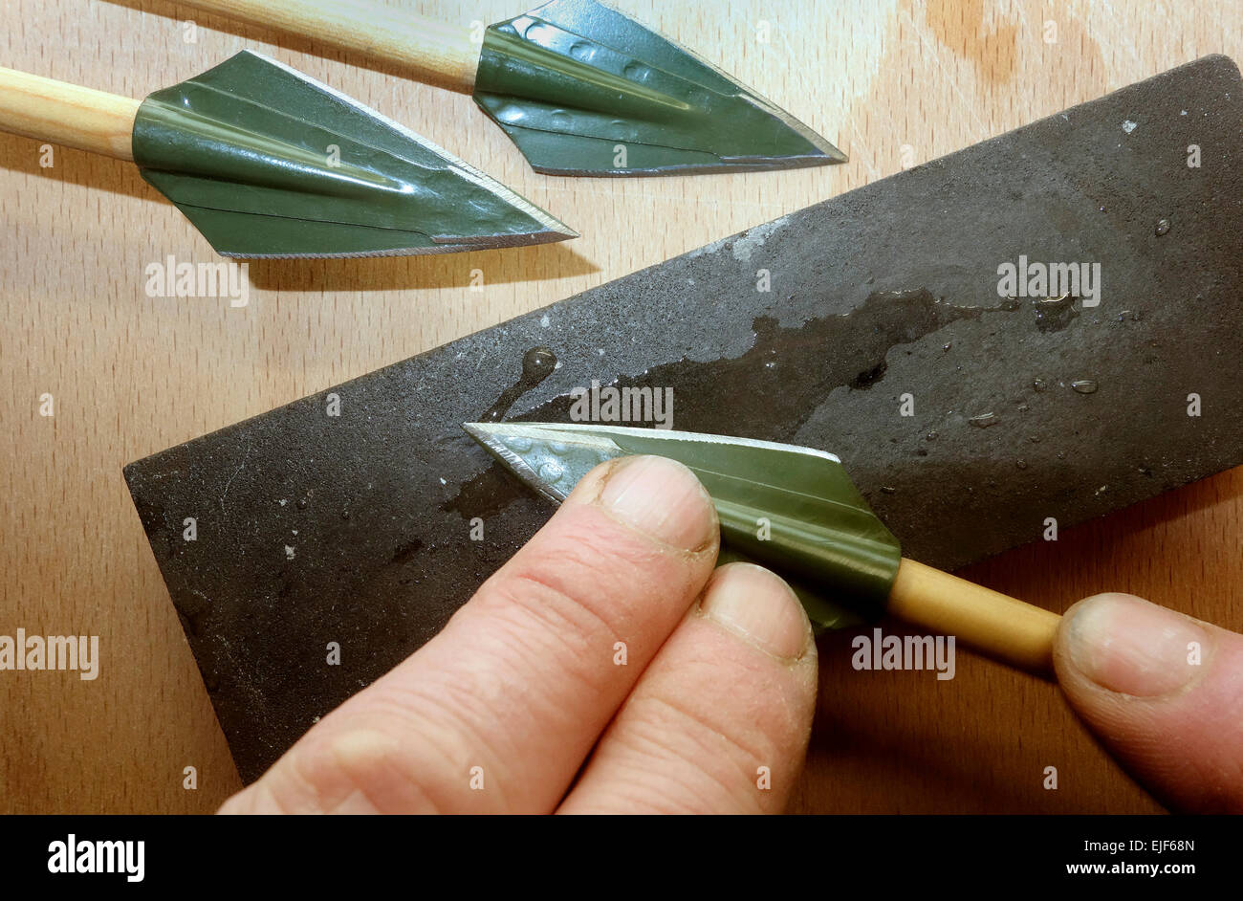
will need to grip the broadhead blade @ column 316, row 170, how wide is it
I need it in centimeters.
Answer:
2.4 cm
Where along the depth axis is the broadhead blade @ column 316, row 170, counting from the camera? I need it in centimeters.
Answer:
13.9 cm
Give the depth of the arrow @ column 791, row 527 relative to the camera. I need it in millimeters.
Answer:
119 mm
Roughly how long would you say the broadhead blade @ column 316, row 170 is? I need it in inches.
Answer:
2.5 in
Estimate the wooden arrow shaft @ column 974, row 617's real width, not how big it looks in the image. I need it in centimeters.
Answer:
0.7 cm
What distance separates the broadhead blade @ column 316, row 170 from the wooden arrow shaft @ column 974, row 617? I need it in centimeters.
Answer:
10.6 cm
